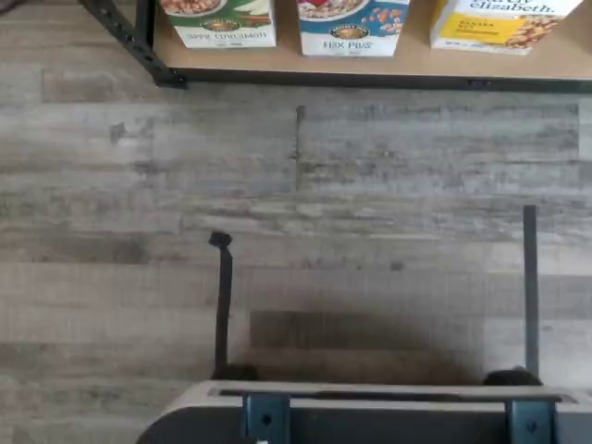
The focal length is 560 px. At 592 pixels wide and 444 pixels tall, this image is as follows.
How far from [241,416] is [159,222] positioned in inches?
17.19

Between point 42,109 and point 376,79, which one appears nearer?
point 376,79

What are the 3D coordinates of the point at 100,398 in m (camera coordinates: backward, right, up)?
(-0.868, -0.314, -0.256)

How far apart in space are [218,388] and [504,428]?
282 millimetres

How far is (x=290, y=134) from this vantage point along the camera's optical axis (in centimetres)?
85.8

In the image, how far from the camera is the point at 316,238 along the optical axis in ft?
2.800

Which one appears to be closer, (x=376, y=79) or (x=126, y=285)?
(x=376, y=79)

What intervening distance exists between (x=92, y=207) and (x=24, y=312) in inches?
7.67

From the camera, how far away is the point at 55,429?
869mm

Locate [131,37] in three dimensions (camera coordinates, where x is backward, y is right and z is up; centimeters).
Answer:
(-66.6, -20.4, 23.1)

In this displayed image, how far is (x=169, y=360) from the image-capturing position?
2.833ft

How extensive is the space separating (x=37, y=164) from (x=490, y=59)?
69.4 centimetres

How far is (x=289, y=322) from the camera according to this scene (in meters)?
0.854

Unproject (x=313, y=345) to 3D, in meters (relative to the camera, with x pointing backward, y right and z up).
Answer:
(-0.852, 0.014, -0.173)

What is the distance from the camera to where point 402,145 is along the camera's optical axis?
85.0cm

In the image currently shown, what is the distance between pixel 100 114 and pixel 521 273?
0.688m

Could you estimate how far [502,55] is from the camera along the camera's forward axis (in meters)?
0.769

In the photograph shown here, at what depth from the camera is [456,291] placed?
33.16 inches

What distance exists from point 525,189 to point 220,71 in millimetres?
483

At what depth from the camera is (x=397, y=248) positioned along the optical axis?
0.847 m
